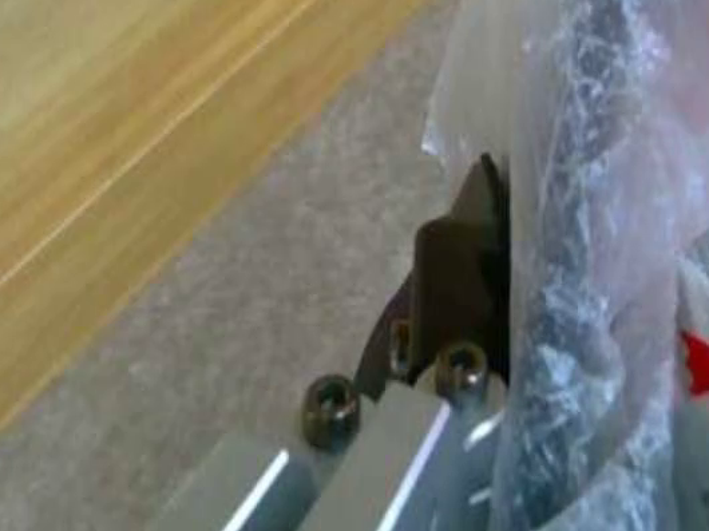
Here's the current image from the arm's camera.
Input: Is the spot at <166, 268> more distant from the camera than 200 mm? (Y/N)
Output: Y.
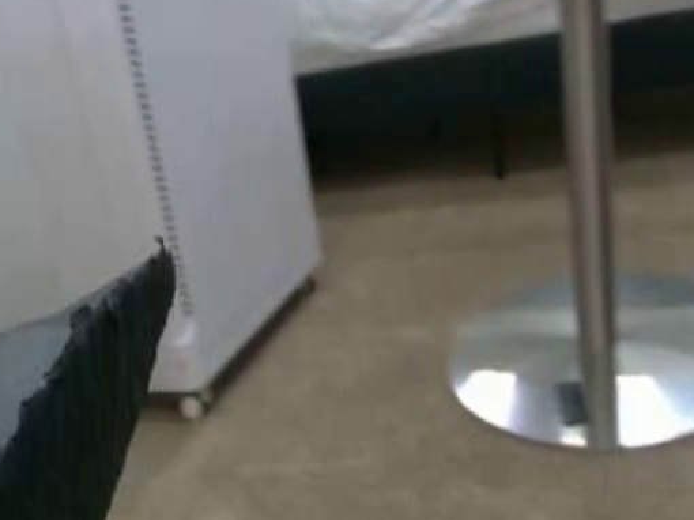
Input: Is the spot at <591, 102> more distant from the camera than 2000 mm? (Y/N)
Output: N.
